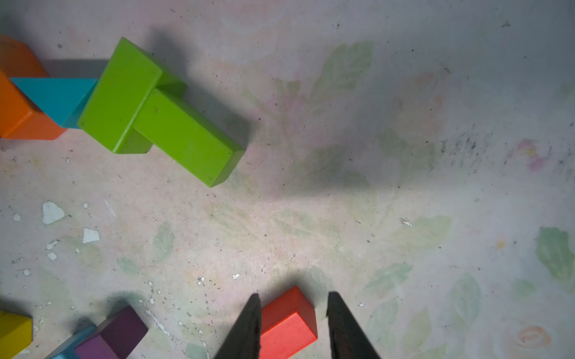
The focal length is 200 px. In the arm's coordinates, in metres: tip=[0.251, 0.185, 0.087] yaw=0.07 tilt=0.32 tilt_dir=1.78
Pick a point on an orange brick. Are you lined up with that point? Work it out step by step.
Orange brick: pixel (288, 316)
Where the gripper would land: (293, 233)
Gap right in the image ~ -0.003 m
Gap up in the image ~ -0.050 m
Image right, in the arm's axes = (cos(yaw), sin(yaw)) = (cos(0.07), sin(0.07)) = (0.998, 0.070)
Image up, in the arm's axes = (-sin(yaw), cos(yaw)) = (-0.070, 0.998)
Move = gap right * image right + gap up * image up = -0.003 * (0.998, 0.070) + (-0.050) * (-0.070, 0.998) = (0.001, -0.050) m
Target = tip + move = (0.251, 0.185) + (0.001, -0.050) = (0.252, 0.135) m
Distance to move = sqrt(0.001**2 + (-0.050)**2) = 0.050 m
Lined up (within 0.02 m)? 0.050 >= 0.02, so no
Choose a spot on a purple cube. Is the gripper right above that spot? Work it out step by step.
Purple cube: pixel (118, 334)
Where the gripper would land: (293, 233)
Gap right in the image ~ -0.145 m
Gap up in the image ~ -0.077 m
Image right, in the arm's axes = (cos(yaw), sin(yaw)) = (cos(0.07), sin(0.07)) = (0.998, 0.070)
Image up, in the arm's axes = (-sin(yaw), cos(yaw)) = (-0.070, 0.998)
Move = gap right * image right + gap up * image up = -0.145 * (0.998, 0.070) + (-0.077) * (-0.070, 0.998) = (-0.139, -0.087) m
Target = tip + move = (0.251, 0.185) + (-0.139, -0.087) = (0.112, 0.098) m
Distance to move = sqrt((-0.139)**2 + (-0.087)**2) = 0.164 m
Lined up (within 0.02 m)? 0.164 >= 0.02, so no
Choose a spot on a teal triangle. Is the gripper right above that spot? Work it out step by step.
Teal triangle: pixel (60, 96)
Where the gripper would land: (293, 233)
Gap right in the image ~ -0.148 m
Gap up in the image ~ 0.096 m
Image right, in the arm's axes = (cos(yaw), sin(yaw)) = (cos(0.07), sin(0.07)) = (0.998, 0.070)
Image up, in the arm's axes = (-sin(yaw), cos(yaw)) = (-0.070, 0.998)
Move = gap right * image right + gap up * image up = -0.148 * (0.998, 0.070) + 0.096 * (-0.070, 0.998) = (-0.154, 0.085) m
Target = tip + move = (0.251, 0.185) + (-0.154, 0.085) = (0.097, 0.270) m
Distance to move = sqrt((-0.154)**2 + 0.085**2) = 0.176 m
Lined up (within 0.02 m)? 0.176 >= 0.02, so no
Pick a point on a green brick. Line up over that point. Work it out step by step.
Green brick: pixel (134, 72)
Where the gripper would land: (293, 233)
Gap right in the image ~ -0.099 m
Gap up in the image ~ 0.108 m
Image right, in the arm's axes = (cos(yaw), sin(yaw)) = (cos(0.07), sin(0.07)) = (0.998, 0.070)
Image up, in the arm's axes = (-sin(yaw), cos(yaw)) = (-0.070, 0.998)
Move = gap right * image right + gap up * image up = -0.099 * (0.998, 0.070) + 0.108 * (-0.070, 0.998) = (-0.106, 0.101) m
Target = tip + move = (0.251, 0.185) + (-0.106, 0.101) = (0.145, 0.286) m
Distance to move = sqrt((-0.106)**2 + 0.101**2) = 0.146 m
Lined up before the move (within 0.02 m)? 0.146 >= 0.02, so no
